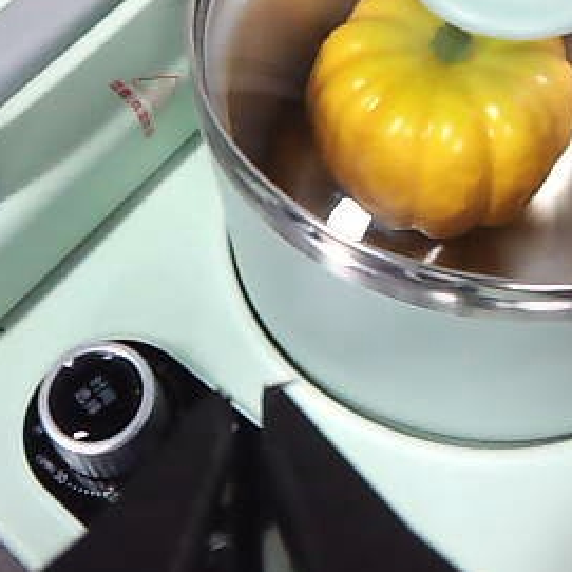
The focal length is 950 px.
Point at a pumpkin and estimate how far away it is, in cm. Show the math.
Position in the image: (444, 123)
Edge pixels: (308, 81), (556, 158)
Apparent span = √((556 − 308)² + (158 − 81)²) = 260 px
True span ≈ 7.5 cm
Depth = focal length × true span / apparent span = 950 × 7.5 / 260 = 27.4 cm
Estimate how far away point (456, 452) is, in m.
0.265
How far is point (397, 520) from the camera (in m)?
0.088
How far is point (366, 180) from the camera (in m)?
0.278
